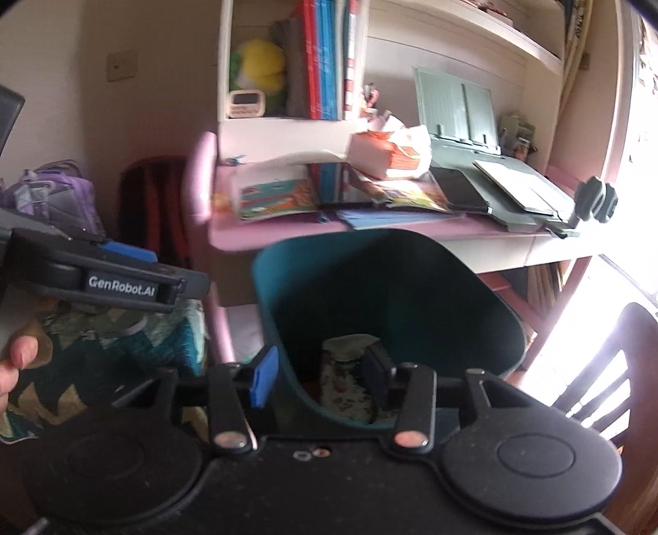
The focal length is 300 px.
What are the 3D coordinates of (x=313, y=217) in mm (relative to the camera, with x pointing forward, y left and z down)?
(374, 9, -77)

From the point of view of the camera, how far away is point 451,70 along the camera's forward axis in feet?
2.50

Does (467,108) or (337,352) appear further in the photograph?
(467,108)

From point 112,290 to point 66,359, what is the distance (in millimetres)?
723

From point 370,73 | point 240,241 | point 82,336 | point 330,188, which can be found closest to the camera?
point 240,241

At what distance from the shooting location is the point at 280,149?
60.7 centimetres

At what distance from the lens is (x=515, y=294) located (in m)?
1.14

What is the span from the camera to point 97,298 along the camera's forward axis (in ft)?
0.34

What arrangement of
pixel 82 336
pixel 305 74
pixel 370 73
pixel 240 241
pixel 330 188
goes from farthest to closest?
pixel 370 73, pixel 82 336, pixel 305 74, pixel 330 188, pixel 240 241

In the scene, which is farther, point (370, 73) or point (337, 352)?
point (370, 73)

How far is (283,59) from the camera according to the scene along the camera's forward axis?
0.54m

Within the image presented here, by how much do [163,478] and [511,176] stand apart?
71.9 centimetres

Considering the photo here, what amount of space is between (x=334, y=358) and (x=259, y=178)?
29.3cm

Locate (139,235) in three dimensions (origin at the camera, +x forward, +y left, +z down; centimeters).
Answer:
(72.3, 49.3, -12.1)

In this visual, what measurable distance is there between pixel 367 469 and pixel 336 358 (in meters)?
0.40

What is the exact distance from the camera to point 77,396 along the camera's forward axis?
476 mm

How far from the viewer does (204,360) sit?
707 mm

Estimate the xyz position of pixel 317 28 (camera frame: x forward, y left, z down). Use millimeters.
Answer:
(465, 7, -506)

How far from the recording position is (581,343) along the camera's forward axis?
1.21 m

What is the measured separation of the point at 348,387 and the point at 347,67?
0.61 metres

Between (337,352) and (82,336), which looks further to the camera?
(82,336)

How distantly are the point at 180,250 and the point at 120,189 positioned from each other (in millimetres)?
249

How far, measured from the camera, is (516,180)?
53.7cm
